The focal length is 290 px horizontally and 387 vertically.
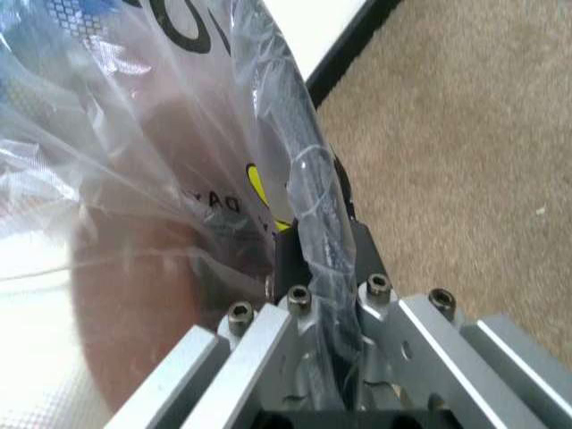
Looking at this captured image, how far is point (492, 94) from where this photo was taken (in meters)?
0.37

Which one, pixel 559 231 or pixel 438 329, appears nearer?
pixel 438 329

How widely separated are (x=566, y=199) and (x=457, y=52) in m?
0.19

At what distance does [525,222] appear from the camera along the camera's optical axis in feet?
1.07

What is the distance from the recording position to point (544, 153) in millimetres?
327

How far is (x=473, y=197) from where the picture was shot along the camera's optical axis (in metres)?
0.36

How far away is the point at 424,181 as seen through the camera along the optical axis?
15.46 inches

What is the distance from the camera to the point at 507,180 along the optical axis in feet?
1.12

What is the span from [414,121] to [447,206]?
4.08 inches

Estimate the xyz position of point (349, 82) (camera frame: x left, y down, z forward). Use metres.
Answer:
(-0.110, -0.167, 0.481)

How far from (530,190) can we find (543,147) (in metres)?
0.04

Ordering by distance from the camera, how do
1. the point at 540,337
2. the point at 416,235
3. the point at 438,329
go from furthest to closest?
the point at 416,235, the point at 540,337, the point at 438,329

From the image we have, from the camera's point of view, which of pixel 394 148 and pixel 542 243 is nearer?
pixel 542 243

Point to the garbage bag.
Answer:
(134,161)

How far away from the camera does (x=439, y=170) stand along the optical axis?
385 mm

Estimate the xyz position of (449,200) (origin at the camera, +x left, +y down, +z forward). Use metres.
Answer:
(-0.214, -0.016, 0.372)

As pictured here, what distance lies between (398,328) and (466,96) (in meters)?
0.40

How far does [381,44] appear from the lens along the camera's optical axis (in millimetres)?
461
